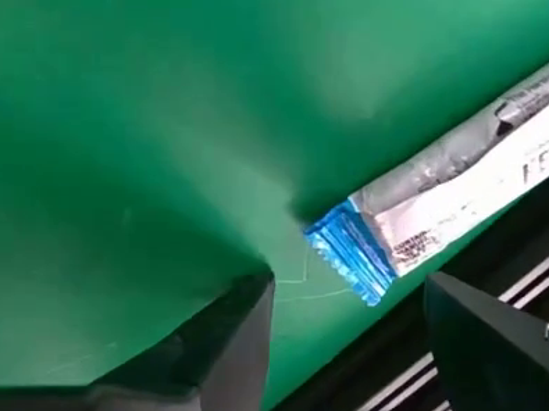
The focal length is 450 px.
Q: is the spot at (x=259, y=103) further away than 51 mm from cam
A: yes
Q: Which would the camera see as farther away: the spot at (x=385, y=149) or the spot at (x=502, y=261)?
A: spot at (x=502, y=261)
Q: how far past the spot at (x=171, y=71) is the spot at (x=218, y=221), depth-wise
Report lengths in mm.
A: 21
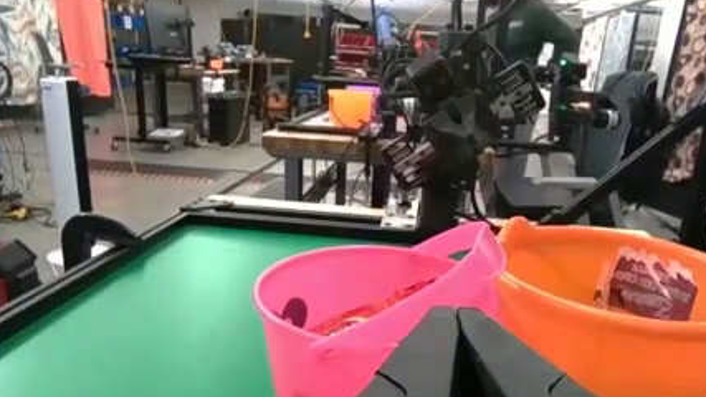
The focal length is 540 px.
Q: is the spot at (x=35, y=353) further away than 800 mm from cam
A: no
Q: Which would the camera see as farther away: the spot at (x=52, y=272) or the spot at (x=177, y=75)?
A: spot at (x=177, y=75)
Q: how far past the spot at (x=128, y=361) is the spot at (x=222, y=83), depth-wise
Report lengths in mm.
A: 4896
